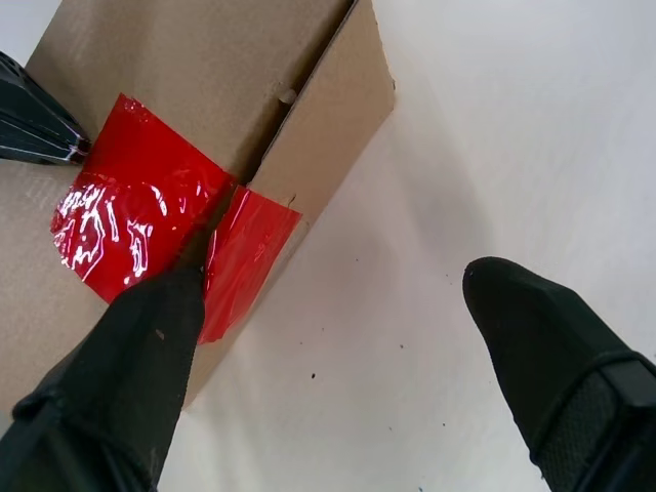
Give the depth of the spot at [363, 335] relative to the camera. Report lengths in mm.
From the lens, the spot at [363, 335] is about 148 millimetres away.
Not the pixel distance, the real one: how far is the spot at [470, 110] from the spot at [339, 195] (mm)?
A string stretched from the spot at [470, 110] to the spot at [339, 195] would measure 56 millimetres.
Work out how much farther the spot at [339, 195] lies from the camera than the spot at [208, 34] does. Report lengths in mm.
The additional distance from the camera to the spot at [339, 195], beyond the spot at [208, 34], is 57 millimetres.
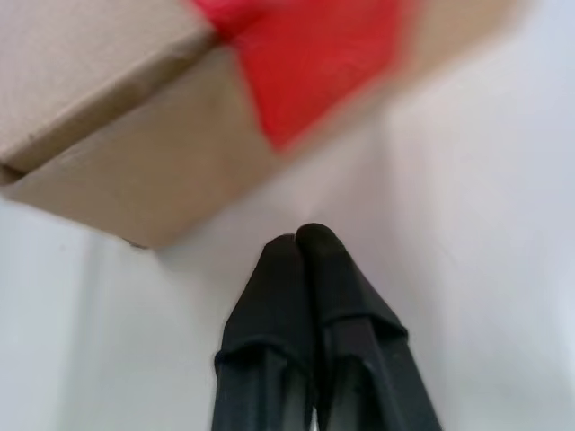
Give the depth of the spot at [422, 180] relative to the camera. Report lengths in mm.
From the lens, the spot at [422, 180] is about 102 millimetres away.
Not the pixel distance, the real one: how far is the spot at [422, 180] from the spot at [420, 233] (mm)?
A string stretched from the spot at [422, 180] to the spot at [420, 233] would measure 16 millimetres.
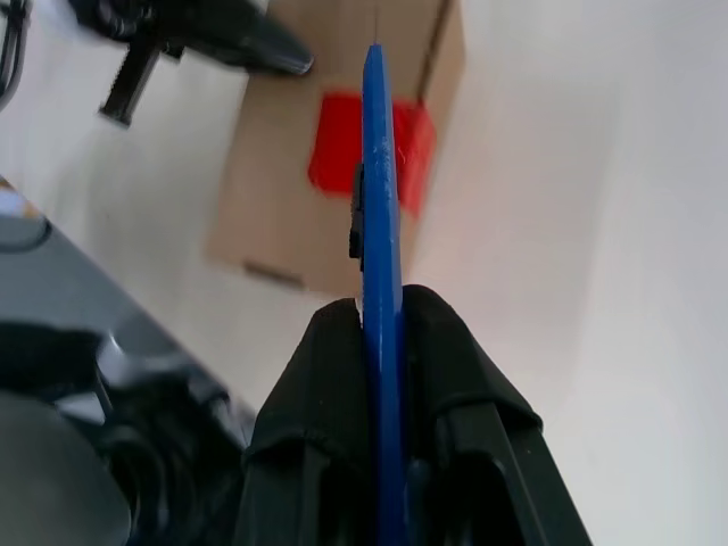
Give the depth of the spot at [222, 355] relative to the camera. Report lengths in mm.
From the lens, the spot at [222, 355] is about 295 millimetres away.
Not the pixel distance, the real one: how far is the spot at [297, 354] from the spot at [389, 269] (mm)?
A string stretched from the spot at [297, 354] to the spot at [389, 269] would measure 21 millimetres.
